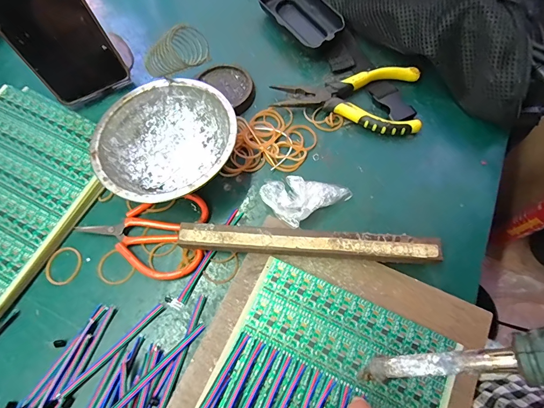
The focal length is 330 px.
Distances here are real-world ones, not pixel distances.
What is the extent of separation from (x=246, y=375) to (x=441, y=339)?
0.151 meters

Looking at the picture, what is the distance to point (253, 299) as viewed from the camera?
0.271m

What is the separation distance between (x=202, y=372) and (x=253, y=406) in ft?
0.151

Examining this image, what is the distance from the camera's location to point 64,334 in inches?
11.09

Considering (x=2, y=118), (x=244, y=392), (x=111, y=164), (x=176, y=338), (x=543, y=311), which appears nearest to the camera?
(x=244, y=392)

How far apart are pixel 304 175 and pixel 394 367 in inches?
7.07

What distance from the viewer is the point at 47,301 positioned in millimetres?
294

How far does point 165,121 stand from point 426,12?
0.920ft

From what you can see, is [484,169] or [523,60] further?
[484,169]

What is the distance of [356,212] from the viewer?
302mm

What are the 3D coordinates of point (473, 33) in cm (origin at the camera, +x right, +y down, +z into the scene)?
(18.7, -15.8, 29.6)

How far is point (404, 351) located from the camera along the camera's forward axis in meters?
0.247

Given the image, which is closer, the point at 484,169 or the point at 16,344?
the point at 16,344

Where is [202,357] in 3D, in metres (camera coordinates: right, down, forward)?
(-0.053, 0.119, 0.258)

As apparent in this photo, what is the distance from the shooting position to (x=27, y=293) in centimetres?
29.6

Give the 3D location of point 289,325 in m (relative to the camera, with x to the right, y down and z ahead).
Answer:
(0.015, 0.096, 0.261)

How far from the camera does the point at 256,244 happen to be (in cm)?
27.4

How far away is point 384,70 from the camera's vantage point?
0.338 metres

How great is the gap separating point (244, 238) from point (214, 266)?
0.042 metres

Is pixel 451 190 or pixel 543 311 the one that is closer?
pixel 451 190

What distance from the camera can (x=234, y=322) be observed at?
26.6 centimetres

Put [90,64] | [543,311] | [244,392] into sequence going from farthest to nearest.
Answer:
[543,311], [90,64], [244,392]

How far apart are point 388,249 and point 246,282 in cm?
12.1
